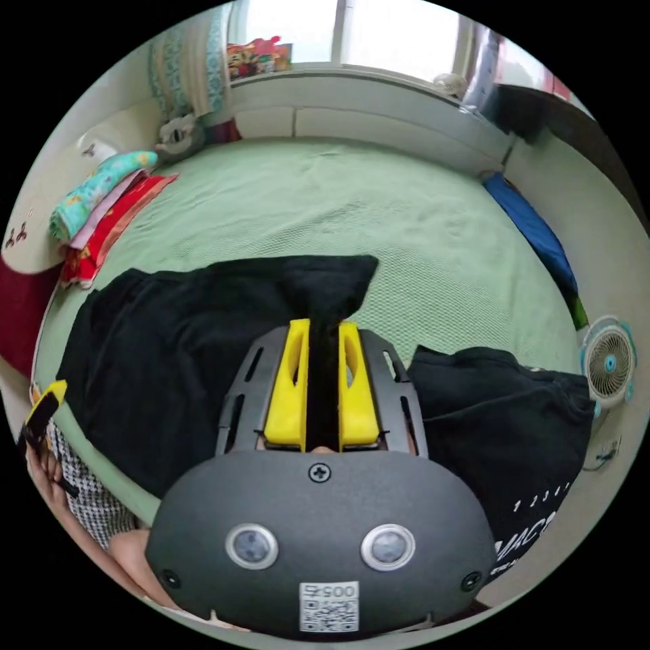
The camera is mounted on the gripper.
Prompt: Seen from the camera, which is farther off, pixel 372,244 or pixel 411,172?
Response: pixel 411,172

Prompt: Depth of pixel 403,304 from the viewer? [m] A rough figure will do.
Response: 0.31 m

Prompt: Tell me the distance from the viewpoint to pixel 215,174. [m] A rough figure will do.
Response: 0.55 m

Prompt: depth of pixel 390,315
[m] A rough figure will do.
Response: 0.30 m

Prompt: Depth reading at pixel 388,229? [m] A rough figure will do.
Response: 0.40 m

